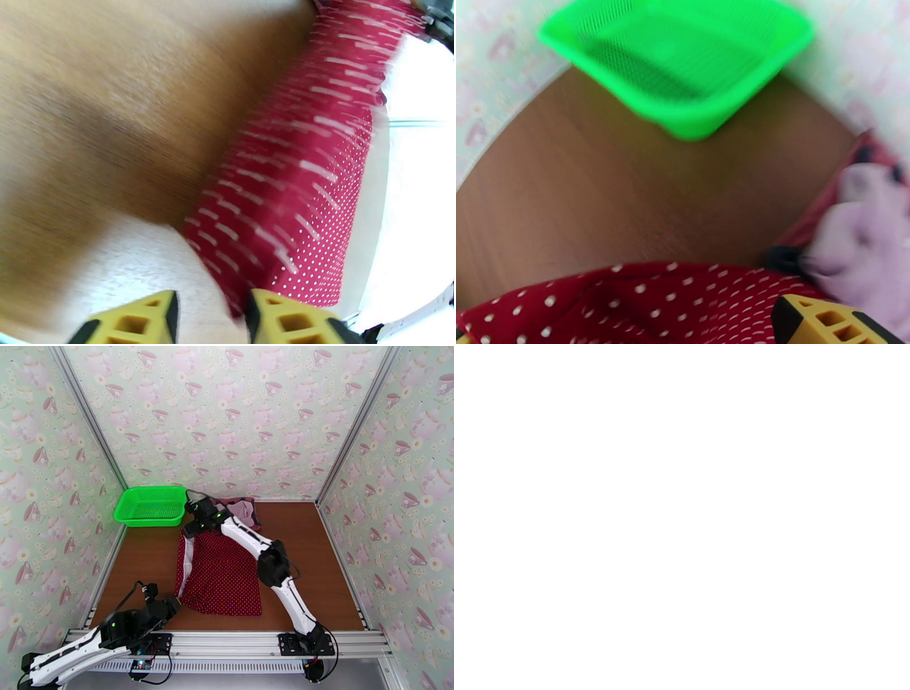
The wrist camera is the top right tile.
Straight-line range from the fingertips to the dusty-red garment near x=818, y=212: eight inches.
